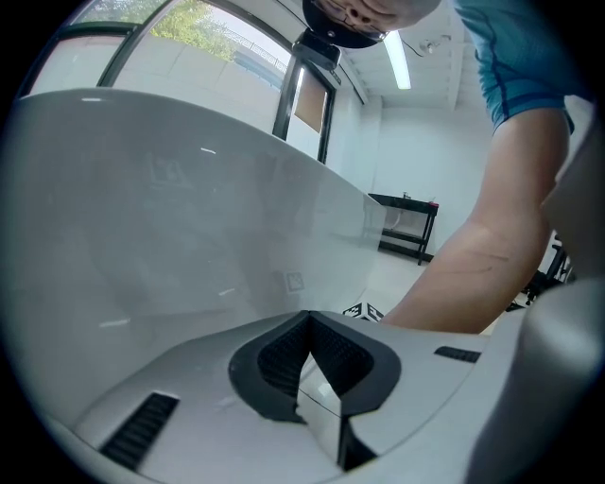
**Question:** Any black rack in view?
**Answer:** Yes.

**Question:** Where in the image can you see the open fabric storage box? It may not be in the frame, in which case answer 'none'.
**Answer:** none

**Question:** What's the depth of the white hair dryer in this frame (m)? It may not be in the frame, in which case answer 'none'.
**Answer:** none

